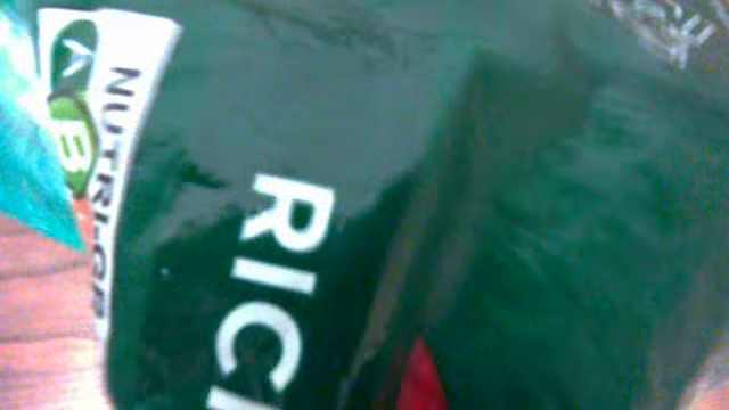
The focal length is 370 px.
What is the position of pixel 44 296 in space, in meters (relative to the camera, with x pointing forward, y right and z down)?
(0.147, -0.127, 0.038)

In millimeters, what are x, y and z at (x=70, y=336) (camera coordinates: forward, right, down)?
(154, -122, 56)

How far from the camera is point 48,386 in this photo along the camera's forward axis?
6.44 inches

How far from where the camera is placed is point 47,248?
139 mm

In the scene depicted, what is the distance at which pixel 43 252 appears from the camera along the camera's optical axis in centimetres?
14.0

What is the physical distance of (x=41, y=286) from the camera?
0.145m

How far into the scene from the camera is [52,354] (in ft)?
0.515

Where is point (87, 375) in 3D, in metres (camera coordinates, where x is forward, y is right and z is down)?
(0.161, -0.121, 0.076)

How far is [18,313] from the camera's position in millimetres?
150

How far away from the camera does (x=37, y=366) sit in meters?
0.159

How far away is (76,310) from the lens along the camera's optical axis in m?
0.149

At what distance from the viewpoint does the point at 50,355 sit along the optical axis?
15.7 cm
